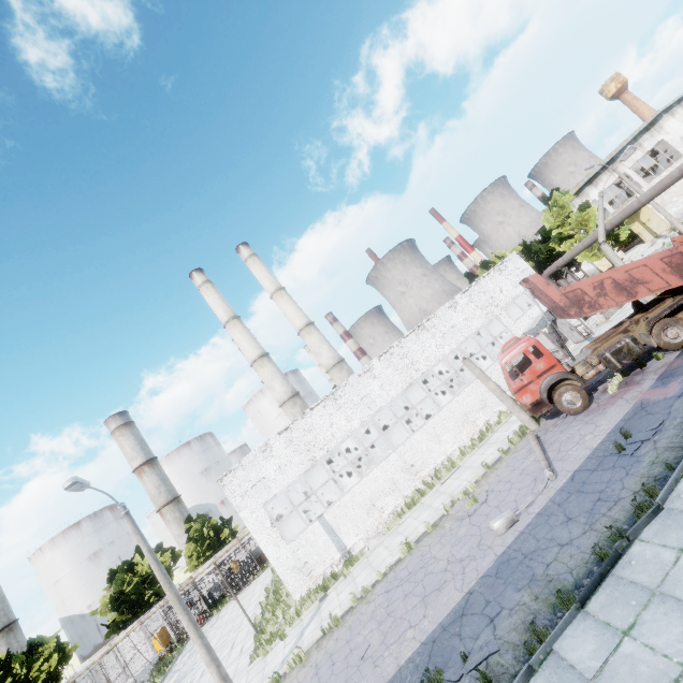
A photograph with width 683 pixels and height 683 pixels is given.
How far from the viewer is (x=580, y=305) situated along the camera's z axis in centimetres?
1422

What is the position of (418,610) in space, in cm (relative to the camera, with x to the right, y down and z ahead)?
(240, 841, 1071)

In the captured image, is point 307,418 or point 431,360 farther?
point 431,360

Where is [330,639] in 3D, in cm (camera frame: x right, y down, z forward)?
(-43, 1126, 1294)

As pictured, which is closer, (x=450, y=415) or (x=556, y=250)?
(x=450, y=415)

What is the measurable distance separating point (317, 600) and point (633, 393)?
16590 mm

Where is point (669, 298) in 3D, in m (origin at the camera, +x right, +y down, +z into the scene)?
(13.17, -1.73, 13.80)

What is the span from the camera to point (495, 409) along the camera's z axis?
22509 millimetres

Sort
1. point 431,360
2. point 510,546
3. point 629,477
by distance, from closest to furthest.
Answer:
point 629,477, point 510,546, point 431,360

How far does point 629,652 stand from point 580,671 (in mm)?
898

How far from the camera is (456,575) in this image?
35.8ft

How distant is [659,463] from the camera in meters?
8.96

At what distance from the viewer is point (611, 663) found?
579cm

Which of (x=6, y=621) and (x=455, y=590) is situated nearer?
(x=455, y=590)

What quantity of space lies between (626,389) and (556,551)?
8.33 m

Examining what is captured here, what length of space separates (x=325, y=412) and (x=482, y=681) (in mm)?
15053

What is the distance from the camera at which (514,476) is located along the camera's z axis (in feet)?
45.6

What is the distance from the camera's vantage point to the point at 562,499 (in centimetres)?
1048

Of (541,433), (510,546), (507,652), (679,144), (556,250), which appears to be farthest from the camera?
(679,144)

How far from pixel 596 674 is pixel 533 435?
10426 millimetres

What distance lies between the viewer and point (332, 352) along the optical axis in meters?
42.4

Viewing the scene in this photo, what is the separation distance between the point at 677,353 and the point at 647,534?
9.41m

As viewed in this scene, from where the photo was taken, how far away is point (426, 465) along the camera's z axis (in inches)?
823
